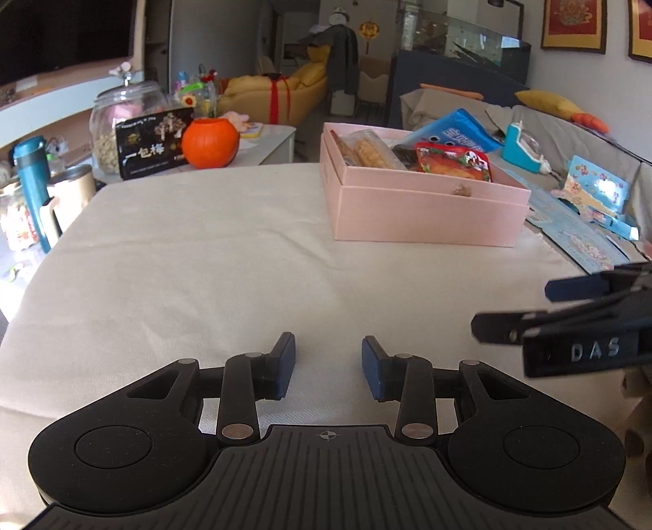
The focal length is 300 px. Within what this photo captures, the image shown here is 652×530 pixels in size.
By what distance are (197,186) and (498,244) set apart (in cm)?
34.8

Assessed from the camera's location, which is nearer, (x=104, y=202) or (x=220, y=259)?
(x=220, y=259)

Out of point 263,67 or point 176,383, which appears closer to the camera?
point 176,383

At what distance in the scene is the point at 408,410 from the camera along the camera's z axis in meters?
0.07

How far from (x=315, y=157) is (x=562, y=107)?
5.558 feet

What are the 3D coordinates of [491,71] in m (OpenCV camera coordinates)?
(1.083, -1.298, 1.478)

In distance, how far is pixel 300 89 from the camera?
5.589ft

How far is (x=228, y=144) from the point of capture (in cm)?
68.1

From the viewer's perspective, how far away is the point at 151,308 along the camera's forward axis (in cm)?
17.8

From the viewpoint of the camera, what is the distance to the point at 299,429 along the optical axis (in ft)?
0.20

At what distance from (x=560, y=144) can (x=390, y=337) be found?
1.53m

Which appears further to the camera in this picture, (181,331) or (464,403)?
(181,331)

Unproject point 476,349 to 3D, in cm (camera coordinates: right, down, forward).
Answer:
(9.4, 5.1, 17.1)

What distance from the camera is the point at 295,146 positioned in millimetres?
2327

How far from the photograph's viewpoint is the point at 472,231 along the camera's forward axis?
0.874 feet

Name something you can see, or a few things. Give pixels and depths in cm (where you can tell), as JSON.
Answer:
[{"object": "pink box", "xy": [427, 217], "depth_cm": 25.3}, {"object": "white tablecloth", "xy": [204, 264], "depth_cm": 22.0}, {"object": "teal bottle", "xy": [32, 179]}, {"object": "glass jar", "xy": [123, 118]}, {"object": "orange pumpkin pot", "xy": [210, 142], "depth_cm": 65.3}, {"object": "red pack", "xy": [452, 163], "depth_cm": 30.0}]

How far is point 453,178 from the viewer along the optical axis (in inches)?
9.29

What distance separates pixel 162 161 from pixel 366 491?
861 millimetres
